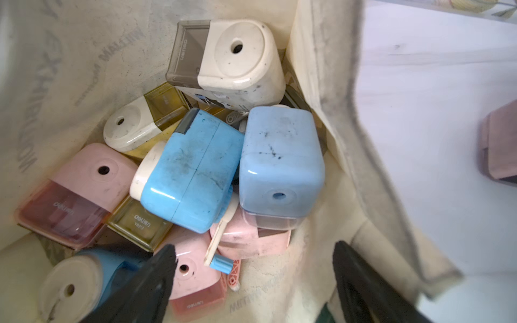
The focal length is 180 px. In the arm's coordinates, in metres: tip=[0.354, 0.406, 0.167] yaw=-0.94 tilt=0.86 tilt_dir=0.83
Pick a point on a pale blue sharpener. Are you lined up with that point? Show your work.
Pale blue sharpener: at (282, 166)
Spot straight below the gripper: (274, 246)
Offset right in the image ≈ 0.018 m
Offset up in the image ≈ 0.043 m
Image right, in the arm's axes = (cos(yaw), sin(yaw)) = (cos(-0.94), sin(-0.94)) = (0.590, -0.808)
Image up, in the arm's axes = (-sin(yaw), cos(yaw)) = (0.808, 0.590)
Move = offset right × image right + offset up × image up = 0.018 × (0.590, -0.808) + 0.043 × (0.808, 0.590) = (0.045, 0.011) m
Goal = tip + move = (0.354, 0.406) + (0.045, 0.011) = (0.399, 0.417) m
Distance to move = √(0.045² + 0.011²) = 0.046 m
Lined up (within 0.02 m)? 0.046 ≥ 0.02, so no
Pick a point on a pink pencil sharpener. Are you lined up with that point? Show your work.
Pink pencil sharpener: at (65, 210)
Spot straight below the gripper: (274, 246)
Offset right in the image ≈ -0.167 m
Offset up in the image ≈ 0.025 m
Image right, in the arm's axes = (cos(yaw), sin(yaw)) = (cos(-0.94), sin(-0.94)) = (0.590, -0.808)
Image up, in the arm's axes = (-sin(yaw), cos(yaw)) = (0.808, 0.590)
Move = offset right × image right + offset up × image up = -0.167 × (0.590, -0.808) + 0.025 × (0.808, 0.590) = (-0.078, 0.150) m
Goal = tip + move = (0.354, 0.406) + (-0.078, 0.150) = (0.276, 0.556) m
Distance to move = √((-0.078)² + 0.150²) = 0.169 m
Lined up (within 0.02 m)? 0.169 ≥ 0.02, so no
